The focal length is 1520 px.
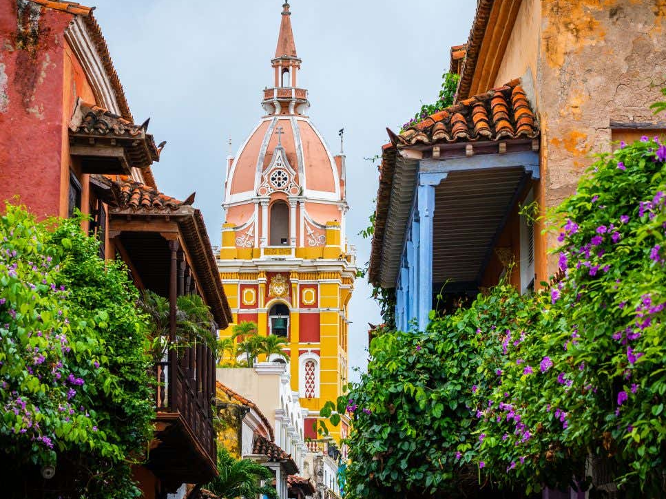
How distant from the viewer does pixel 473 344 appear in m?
14.4

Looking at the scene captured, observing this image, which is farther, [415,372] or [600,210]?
[415,372]

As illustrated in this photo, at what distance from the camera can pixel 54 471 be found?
14.1 meters

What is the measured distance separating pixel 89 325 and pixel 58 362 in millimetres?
1602

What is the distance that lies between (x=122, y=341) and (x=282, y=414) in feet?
138

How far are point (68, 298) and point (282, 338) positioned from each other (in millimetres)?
60476

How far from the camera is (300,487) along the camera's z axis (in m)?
57.4

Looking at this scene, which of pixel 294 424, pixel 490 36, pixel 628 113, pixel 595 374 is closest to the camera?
pixel 595 374

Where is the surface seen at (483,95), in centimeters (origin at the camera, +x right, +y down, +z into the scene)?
(170, -174, 1712)

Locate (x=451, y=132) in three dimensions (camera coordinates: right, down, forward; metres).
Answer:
(1.23, -1.22, 15.80)

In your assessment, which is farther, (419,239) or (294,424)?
(294,424)

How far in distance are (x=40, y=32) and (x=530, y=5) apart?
5.56m

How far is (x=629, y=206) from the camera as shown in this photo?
9.97 meters

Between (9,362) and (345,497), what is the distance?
7.05 m

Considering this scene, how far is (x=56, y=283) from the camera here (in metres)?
14.3

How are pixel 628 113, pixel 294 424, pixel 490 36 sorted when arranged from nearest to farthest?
pixel 628 113
pixel 490 36
pixel 294 424

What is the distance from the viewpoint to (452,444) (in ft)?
47.1

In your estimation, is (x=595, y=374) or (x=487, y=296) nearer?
(x=595, y=374)

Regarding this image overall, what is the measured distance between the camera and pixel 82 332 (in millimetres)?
13827

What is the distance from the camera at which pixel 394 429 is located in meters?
14.6

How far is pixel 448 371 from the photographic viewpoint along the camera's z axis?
1452 cm

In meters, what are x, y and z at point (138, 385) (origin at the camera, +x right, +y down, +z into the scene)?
(-1.96, 1.37, 15.23)

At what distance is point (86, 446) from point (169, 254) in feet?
26.7
